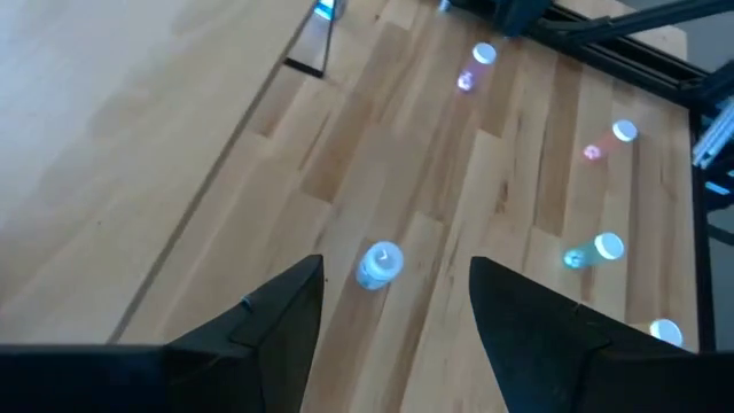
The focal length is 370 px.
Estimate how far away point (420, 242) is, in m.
0.401
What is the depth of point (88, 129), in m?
0.224
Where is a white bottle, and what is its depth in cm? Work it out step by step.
Pixel: (381, 264)
Endpoints: (362, 257), (397, 274)
Apparent span = sqrt((397 - 362)^2 + (274 - 257)^2) = 39 px
Real span ≈ 3.4 cm
Distance from the camera = focal length * real span / apparent span = 370 * 3.4 / 39 = 32.3 cm
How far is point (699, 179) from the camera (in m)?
0.519
